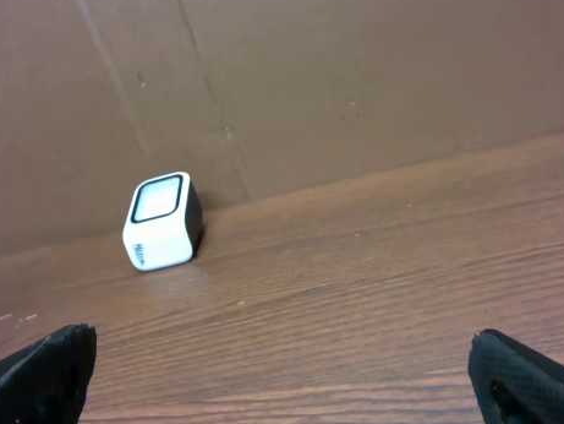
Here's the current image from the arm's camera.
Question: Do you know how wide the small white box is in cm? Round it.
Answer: approximately 11 cm

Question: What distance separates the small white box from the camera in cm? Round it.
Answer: approximately 52 cm

